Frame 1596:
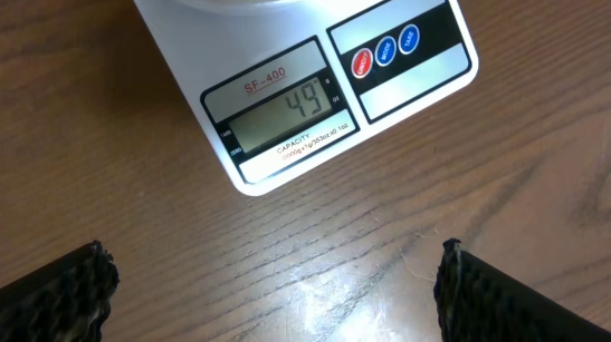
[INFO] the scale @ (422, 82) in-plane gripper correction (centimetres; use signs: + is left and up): [-8, 2]
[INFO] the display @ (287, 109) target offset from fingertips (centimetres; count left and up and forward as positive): [-1, 0, 11]
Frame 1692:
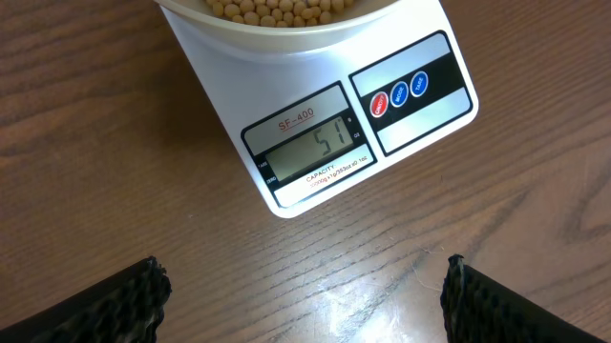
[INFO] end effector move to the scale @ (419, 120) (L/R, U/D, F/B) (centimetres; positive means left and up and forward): [-7, 2, 12]
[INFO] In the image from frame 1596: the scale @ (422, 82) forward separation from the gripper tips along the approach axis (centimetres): 12
